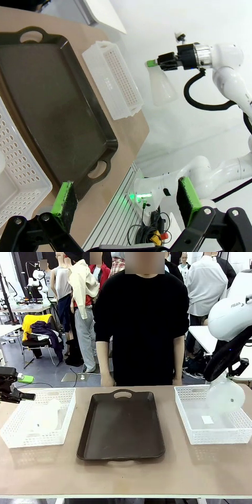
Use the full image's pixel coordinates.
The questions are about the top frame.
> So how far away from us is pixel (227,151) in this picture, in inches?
62 inches
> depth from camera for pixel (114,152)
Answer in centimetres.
56 centimetres
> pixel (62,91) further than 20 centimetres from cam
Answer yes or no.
yes
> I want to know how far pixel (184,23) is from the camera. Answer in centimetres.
133 centimetres
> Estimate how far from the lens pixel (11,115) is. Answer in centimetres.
31 centimetres
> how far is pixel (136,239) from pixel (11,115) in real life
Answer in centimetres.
83 centimetres
